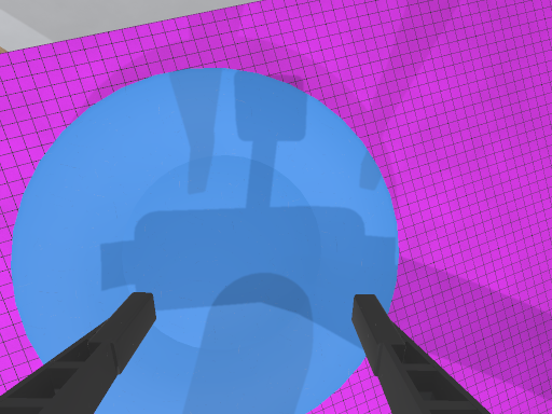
The plate seen at (210, 240) sits 17.5cm from the camera.
Between the spot at (519, 64) and the spot at (189, 66), the object deeper in the scene is the spot at (519, 64).
The spot at (52, 355) sits 14.7cm from the camera.
Taking depth into account, the spot at (519, 64) and the spot at (146, 350) are 36.3cm apart.
The estimated distance from the plate seen at (210, 240) to the spot at (52, 355) is 11.0cm.
From where the picture was taken, the spot at (198, 120) is about 16.4cm away.
